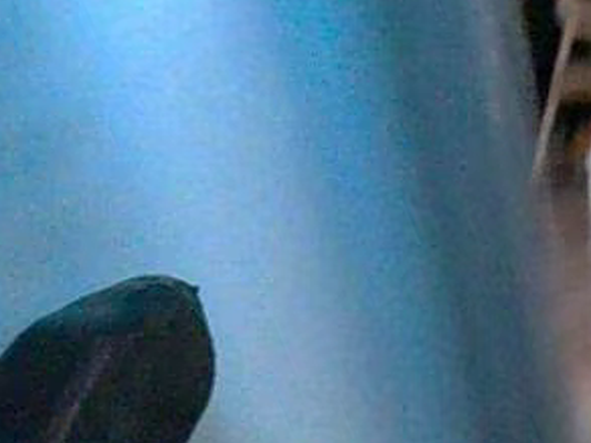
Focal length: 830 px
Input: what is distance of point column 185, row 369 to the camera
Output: It's 9.4 centimeters away.
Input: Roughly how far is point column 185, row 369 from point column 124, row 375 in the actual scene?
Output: I get 1.5 centimeters.
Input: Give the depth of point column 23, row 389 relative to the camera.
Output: Approximately 7.3 centimeters.
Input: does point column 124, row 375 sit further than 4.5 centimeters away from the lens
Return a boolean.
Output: True
